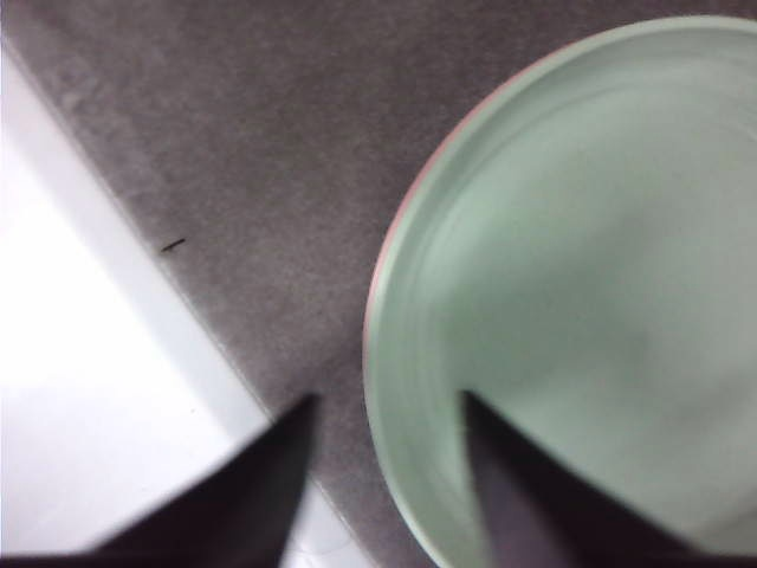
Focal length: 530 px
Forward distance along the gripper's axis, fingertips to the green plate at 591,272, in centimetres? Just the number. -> 8.1
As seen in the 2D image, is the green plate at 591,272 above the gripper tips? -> yes
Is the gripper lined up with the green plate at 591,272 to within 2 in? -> no
